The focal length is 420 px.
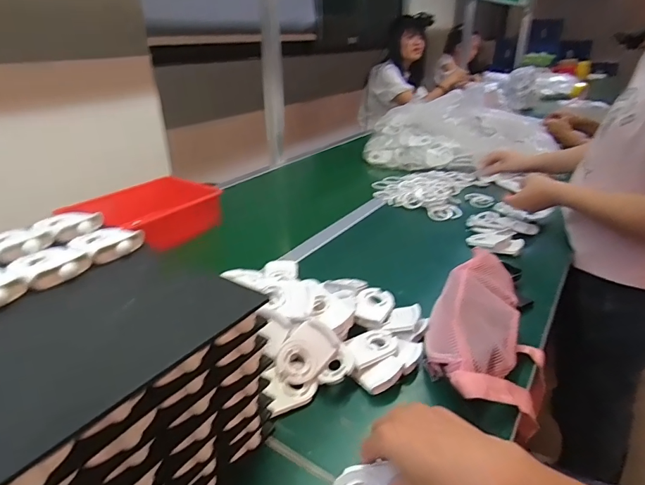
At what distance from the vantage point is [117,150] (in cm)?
136.5

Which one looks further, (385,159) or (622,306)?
(385,159)

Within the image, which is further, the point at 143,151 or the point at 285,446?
the point at 143,151

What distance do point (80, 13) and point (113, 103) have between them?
252 millimetres

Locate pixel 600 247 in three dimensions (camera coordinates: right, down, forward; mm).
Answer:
(561, 11, 838)

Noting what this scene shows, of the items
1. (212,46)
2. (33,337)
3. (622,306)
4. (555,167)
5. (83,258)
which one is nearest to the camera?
(33,337)

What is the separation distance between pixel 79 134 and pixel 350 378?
1.19 m

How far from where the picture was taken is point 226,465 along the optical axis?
1.424 ft

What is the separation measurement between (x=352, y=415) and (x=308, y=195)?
3.280 ft

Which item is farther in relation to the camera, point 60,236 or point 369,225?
point 369,225

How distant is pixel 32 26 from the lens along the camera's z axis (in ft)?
3.73

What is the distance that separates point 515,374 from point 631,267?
44.7 cm

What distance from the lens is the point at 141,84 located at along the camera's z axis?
52.18 inches

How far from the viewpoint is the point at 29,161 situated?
1.21m

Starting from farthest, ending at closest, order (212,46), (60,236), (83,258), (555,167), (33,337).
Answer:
(212,46) > (555,167) > (60,236) > (83,258) > (33,337)

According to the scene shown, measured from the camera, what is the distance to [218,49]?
1.30m

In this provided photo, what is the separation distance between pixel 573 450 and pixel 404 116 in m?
1.11

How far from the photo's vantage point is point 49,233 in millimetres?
475

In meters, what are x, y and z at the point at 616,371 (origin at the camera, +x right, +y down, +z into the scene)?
(0.603, 0.264, 0.851)

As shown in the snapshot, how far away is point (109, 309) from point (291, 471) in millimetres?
246

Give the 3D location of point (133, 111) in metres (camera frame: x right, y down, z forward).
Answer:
(-0.614, -0.424, 1.348)

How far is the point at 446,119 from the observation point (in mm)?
1318

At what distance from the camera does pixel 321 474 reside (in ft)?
1.40
